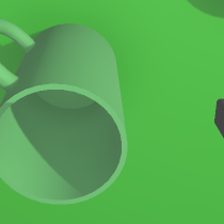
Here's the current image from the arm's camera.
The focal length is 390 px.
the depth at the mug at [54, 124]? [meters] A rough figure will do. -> Roughly 0.30 meters
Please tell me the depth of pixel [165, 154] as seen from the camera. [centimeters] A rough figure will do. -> Roughly 35 centimeters
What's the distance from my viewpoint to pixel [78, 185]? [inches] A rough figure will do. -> Roughly 9 inches
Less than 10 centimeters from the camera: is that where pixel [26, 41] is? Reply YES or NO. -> NO
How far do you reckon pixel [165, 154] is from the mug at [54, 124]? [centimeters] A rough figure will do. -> Roughly 11 centimeters
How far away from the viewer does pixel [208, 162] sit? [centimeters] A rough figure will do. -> Roughly 36 centimeters
